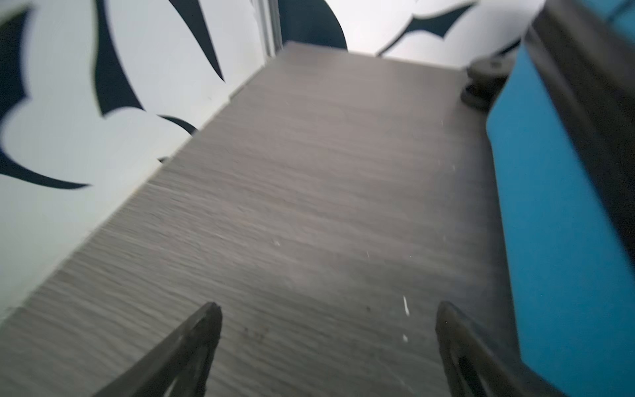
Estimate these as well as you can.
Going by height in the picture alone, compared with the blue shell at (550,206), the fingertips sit lower.
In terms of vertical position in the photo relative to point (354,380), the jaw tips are further up.
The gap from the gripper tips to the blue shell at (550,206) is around 141 mm.
